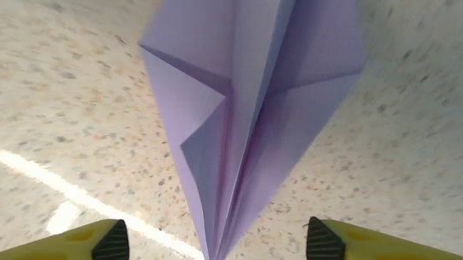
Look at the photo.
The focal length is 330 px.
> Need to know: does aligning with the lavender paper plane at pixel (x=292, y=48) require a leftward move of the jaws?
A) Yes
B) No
B
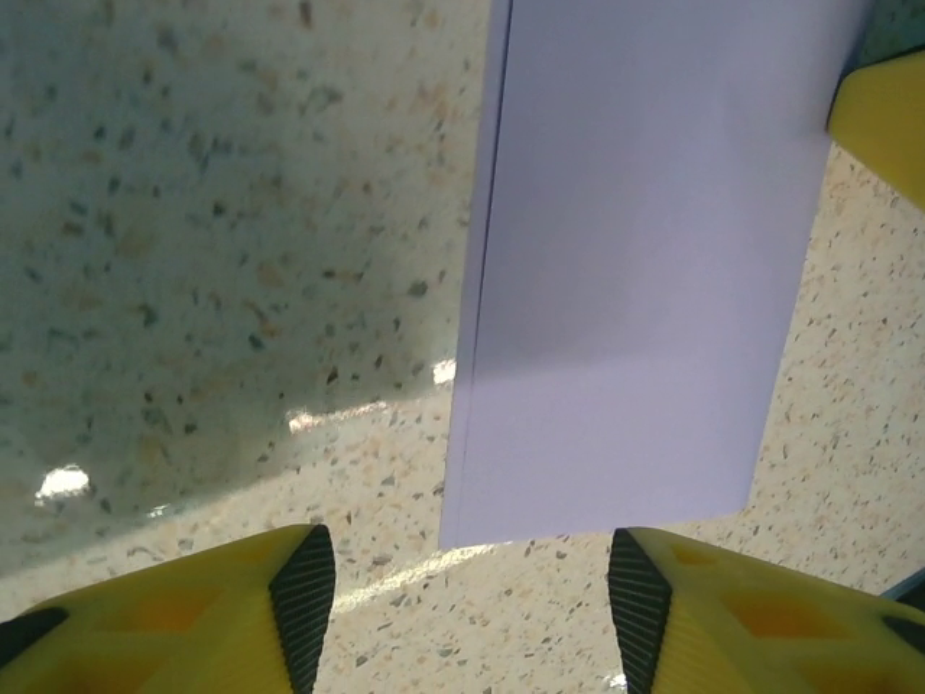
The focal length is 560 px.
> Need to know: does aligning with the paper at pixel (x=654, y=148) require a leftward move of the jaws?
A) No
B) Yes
A
